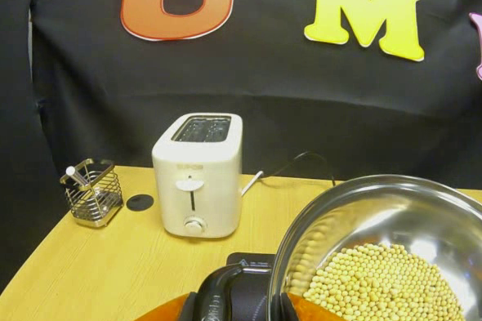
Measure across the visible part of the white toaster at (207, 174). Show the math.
Actual size ≈ 11.0 cm
Endpoints: (155, 174), (240, 175)
Size in the image = √((240 - 155)² + (175 - 174)²) = 85 px
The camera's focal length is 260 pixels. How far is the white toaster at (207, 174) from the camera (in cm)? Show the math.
Distance from the camera = focal length × actual size / size in the image = 260 × 11.0 / 85 = 33.6 cm
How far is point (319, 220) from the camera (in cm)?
20.7
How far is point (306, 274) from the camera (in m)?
0.20
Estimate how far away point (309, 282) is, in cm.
20.5
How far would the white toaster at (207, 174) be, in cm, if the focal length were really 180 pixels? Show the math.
Distance from the camera = focal length × actual size / size in the image = 180 × 11.0 / 85 = 23.3 cm
